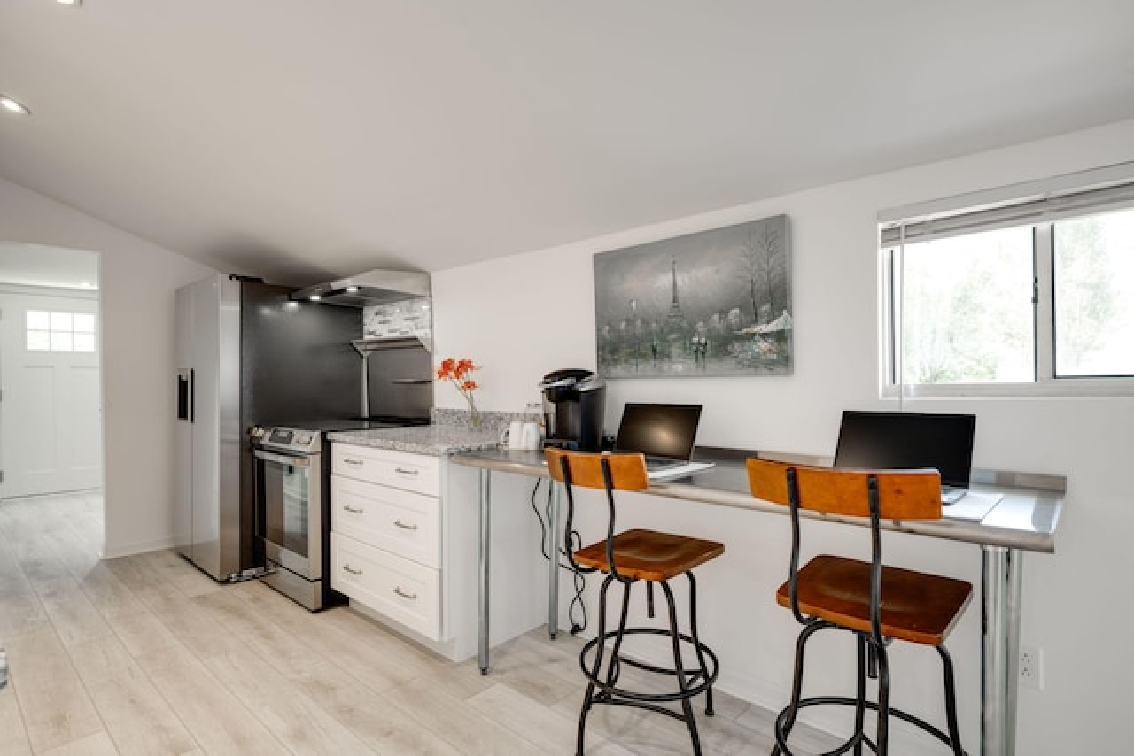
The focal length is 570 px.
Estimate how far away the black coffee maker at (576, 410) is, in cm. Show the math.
Edge pixels: (574, 368), (574, 450)
Physical size ≈ 35.2 cm
Apparent size = 450 - 368 = 82 px
Depth = focal length * physical size / apparent size = 570 * 35.2 / 82 = 244.7 cm
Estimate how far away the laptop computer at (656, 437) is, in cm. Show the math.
Edge pixels: (626, 403), (711, 466)
Physical size ≈ 41.4 cm
Apparent size = sqrt((711 - 626)^2 + (466 - 403)^2) = 106 px
Depth = focal length * physical size / apparent size = 570 * 41.4 / 106 = 222.6 cm
